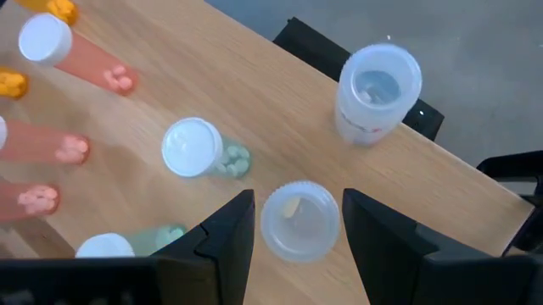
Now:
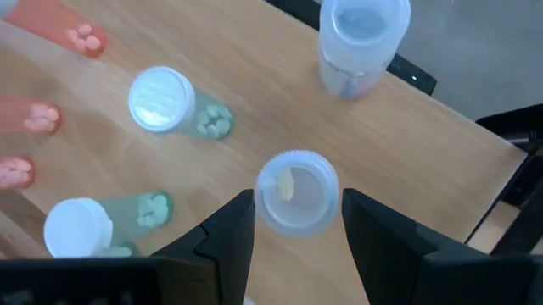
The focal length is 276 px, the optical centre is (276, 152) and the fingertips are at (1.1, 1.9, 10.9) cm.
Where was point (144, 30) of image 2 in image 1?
[173, 72]
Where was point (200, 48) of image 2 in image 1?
[224, 92]
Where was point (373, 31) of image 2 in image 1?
[387, 98]
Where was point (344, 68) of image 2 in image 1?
[359, 124]
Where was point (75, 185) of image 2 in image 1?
[97, 214]
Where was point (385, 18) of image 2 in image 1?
[400, 87]
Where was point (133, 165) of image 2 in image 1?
[153, 198]
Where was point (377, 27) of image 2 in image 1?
[391, 95]
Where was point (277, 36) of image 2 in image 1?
[296, 83]
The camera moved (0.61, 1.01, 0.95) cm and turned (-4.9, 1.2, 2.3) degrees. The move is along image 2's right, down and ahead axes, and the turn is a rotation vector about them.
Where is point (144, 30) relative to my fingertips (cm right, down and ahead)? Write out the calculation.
Same point in image 1: (173, 72)
Lens distortion: small, but the parallax is too slight for a reliable depth
Estimated depth ≈ 17.7 cm
Right of the camera ≈ -8.6 cm
Down from the camera ≈ -8.0 cm
From the fingertips = (right, down, depth) - fingertips = (-8.6, -8.0, 17.7) - (1.1, 1.9, 10.9) = (-9.7, -9.9, 6.8) cm
Between the fingers? no
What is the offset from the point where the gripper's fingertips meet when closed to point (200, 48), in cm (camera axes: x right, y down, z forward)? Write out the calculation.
Same point in image 1: (224, 92)
Lens distortion: small
Corrected for the turn = (224, 92) rotated by (4.9, -1.2, -2.3) degrees = (214, 69)
Shift in y = 69 - 48 = 21 px
Pixels from centre = 69 - 152 = -83 px
Depth = (focal length · move down - pixels from centre · move ahead) / shift = (276 · 1.01 - (-83) · 0.95) / 21 = (278.76 - (-78.85)) / 21 = 357.61 / 21 = 17.0 cm
Right of the camera = (x - centre x) · depth / focal length = (200 - 276) · 17.0 / 276 = -4.7 cm
Down from the camera = (y - centre y) · depth / focal length = (48 - 152) · 17.0 / 276 = -6.4 cm
From the fingertips = (right, down, depth) - fingertips = (-4.7, -6.4, 17.0) - (1.1, 1.9, 10.9) = (-5.8, -8.3, 6.1) cm
Between the fingers? no
